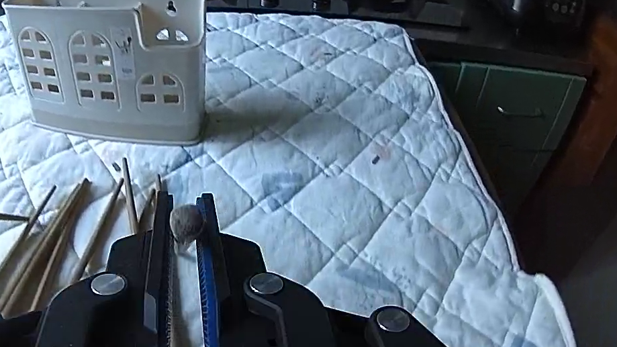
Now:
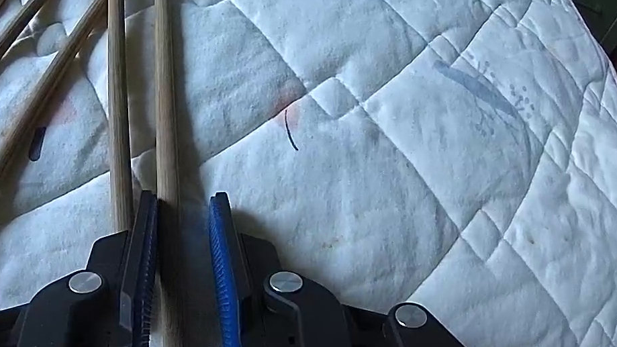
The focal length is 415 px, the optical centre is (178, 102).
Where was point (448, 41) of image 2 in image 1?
[350, 247]
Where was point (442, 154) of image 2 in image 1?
hidden
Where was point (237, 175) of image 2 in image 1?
out of view
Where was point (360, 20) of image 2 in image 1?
[288, 247]
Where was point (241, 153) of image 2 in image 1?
hidden
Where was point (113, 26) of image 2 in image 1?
hidden
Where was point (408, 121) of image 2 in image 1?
hidden
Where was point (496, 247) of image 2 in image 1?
out of view
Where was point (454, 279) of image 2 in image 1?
out of view
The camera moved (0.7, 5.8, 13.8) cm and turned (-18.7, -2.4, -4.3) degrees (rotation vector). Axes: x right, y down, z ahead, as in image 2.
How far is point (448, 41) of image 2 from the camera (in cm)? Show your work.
Match in image 1: (350, 247)
Lens distortion: too large to triangulate
Depth ≈ 17.9 cm
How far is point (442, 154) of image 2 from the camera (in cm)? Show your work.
Match in image 1: hidden, so can't triangulate
Depth ≈ 13.9 cm
